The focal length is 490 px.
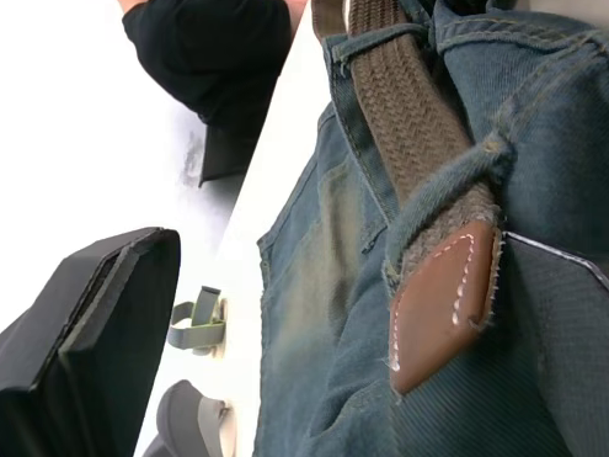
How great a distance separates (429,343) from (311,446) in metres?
0.088

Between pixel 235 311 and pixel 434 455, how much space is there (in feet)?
1.636

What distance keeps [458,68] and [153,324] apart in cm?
11.0

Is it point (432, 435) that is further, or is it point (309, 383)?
point (309, 383)

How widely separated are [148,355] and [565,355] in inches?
2.51

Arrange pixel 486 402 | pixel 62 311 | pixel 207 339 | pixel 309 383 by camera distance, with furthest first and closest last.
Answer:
pixel 207 339 > pixel 309 383 > pixel 486 402 > pixel 62 311

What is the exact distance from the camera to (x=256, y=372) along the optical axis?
43.1 cm

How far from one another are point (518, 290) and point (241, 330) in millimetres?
451

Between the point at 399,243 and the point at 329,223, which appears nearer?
the point at 399,243

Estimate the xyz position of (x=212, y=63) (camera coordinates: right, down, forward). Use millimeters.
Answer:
(-163, -291, 859)

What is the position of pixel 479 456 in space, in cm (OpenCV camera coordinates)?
(3.3, 4.2, 8.9)

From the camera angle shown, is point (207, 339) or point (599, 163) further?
point (207, 339)

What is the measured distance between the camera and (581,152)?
0.099 m

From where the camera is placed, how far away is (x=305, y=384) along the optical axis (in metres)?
0.298

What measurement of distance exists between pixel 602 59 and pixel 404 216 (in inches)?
2.05

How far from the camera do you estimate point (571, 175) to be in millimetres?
98

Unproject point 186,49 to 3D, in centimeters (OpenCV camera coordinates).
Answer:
(-20.7, -31.2, 85.1)

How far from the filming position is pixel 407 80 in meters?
0.176

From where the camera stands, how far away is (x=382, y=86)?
179mm

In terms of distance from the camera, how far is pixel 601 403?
6.7cm

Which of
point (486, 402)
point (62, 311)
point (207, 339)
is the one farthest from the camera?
point (207, 339)

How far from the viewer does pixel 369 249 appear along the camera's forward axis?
0.253 m

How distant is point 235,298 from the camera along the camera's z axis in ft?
1.973
